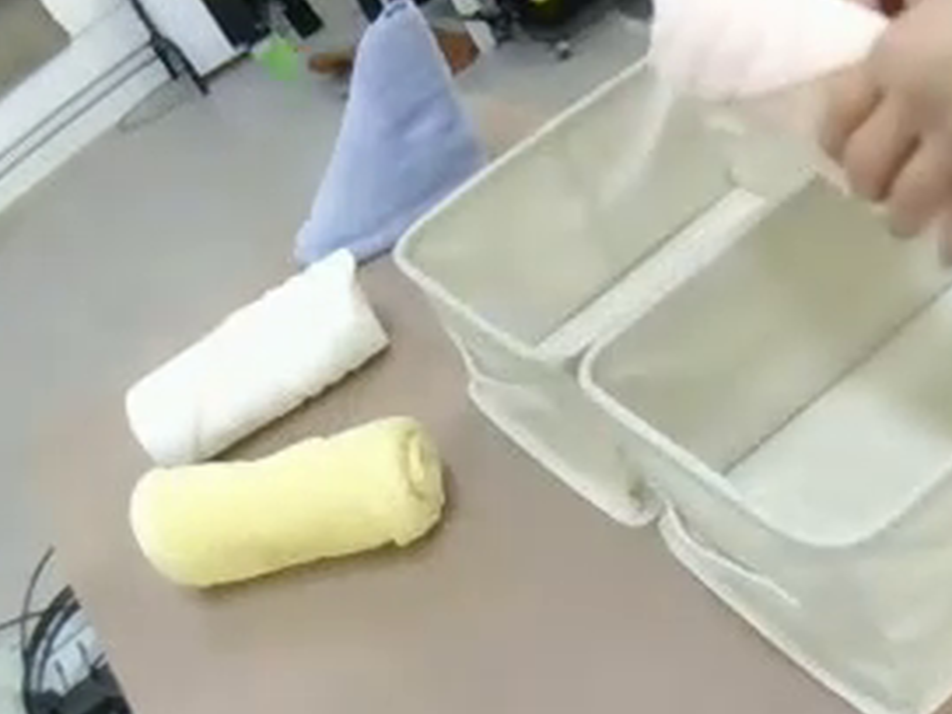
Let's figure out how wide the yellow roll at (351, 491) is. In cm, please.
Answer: ~7.2 centimetres.
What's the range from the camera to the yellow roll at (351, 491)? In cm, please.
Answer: ~80.6 centimetres.
